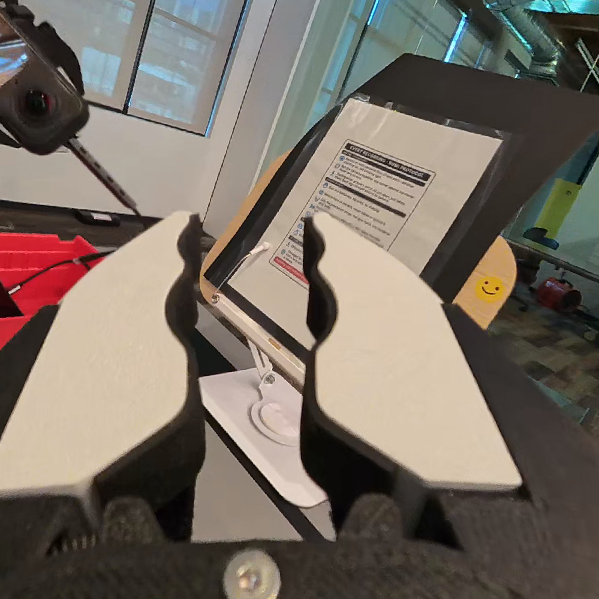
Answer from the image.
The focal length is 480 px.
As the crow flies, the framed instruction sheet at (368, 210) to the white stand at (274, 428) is 29.9 cm.
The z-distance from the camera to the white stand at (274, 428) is 63.6 cm.
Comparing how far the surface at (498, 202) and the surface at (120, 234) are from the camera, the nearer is the surface at (498, 202).
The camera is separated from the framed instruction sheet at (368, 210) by 53.8 cm.
